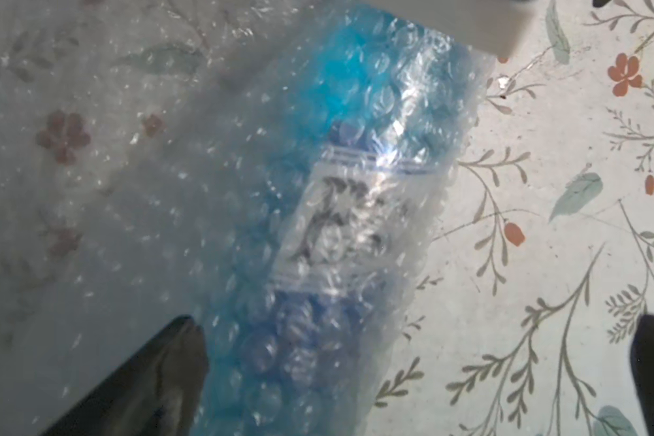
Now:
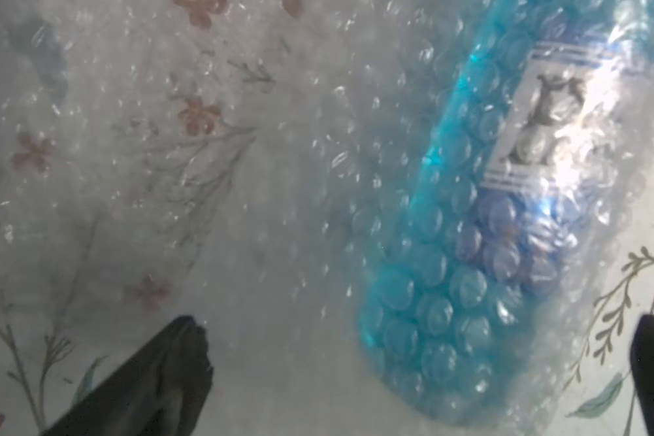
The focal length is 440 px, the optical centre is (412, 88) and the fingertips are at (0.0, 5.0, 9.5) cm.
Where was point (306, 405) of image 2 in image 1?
out of view
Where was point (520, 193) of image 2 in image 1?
[316, 294]
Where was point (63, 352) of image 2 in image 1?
out of view
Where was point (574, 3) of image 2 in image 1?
[363, 109]
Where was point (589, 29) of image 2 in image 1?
[372, 132]
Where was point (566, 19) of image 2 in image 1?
[358, 124]
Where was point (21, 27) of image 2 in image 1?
out of view
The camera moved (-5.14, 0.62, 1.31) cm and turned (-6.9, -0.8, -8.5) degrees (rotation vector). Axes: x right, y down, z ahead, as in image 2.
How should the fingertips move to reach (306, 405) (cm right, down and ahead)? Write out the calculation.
Same point in image 1: out of view, so can't triangulate
Estimated depth: about 16.2 cm
Right of the camera: about -3.9 cm
Down from the camera: about 10.9 cm
From the fingertips = (right, down, depth) - fingertips = (-3.9, 10.9, 16.2) - (0.0, 5.0, 9.5) = (-3.9, 5.9, 6.7) cm
Between the fingers? no
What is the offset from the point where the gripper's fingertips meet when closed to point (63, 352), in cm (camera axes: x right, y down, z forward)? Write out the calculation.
Same point in image 1: out of view, so can't triangulate
Estimated depth: about 14.4 cm
Right of the camera: about -11.5 cm
Down from the camera: about 8.1 cm
From the fingertips = (right, down, depth) - fingertips = (-11.5, 8.1, 14.4) - (0.0, 5.0, 9.5) = (-11.5, 3.1, 4.9) cm
Between the fingers? no
